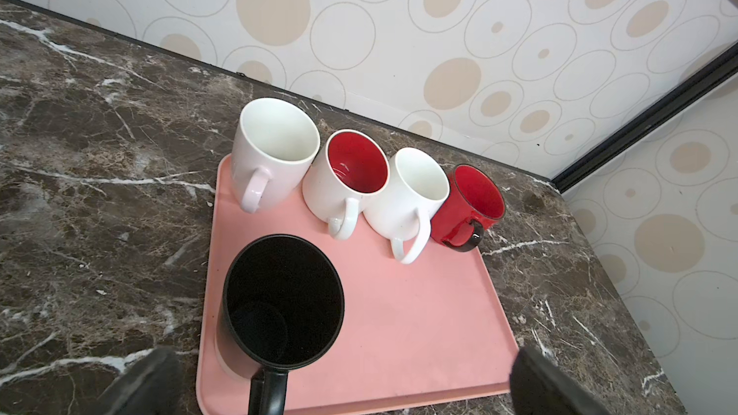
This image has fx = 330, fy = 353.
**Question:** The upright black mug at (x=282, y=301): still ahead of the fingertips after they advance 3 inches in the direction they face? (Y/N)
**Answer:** Y.

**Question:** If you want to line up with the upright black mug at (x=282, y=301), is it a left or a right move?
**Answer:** Left.

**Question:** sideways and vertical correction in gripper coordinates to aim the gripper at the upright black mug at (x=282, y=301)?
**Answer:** Left by 2.1 inches, down by 5.6 inches.

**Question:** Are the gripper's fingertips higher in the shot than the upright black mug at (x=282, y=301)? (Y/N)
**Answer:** N.

